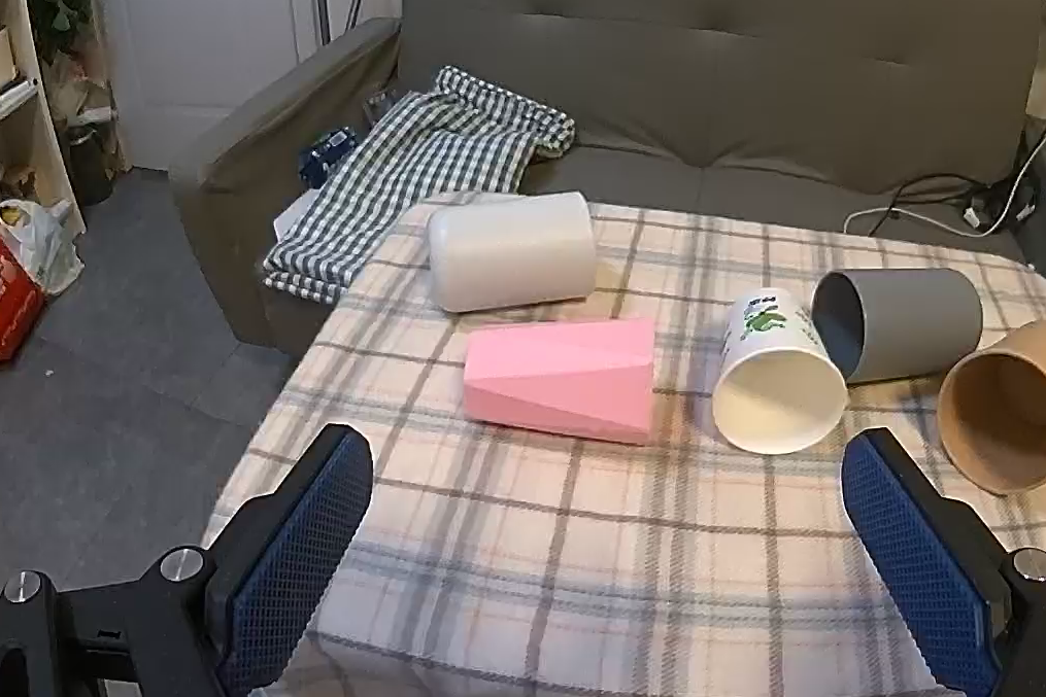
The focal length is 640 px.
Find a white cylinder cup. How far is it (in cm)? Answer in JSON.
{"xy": [514, 250], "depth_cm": 39.0}
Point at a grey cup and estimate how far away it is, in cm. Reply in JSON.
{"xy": [898, 309], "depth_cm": 35.0}
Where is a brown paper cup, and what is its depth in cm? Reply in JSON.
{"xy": [1018, 407], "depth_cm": 35.5}
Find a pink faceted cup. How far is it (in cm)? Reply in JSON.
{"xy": [561, 381], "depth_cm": 30.9}
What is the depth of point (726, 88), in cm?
103.3
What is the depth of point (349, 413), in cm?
33.8
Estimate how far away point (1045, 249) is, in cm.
86.1
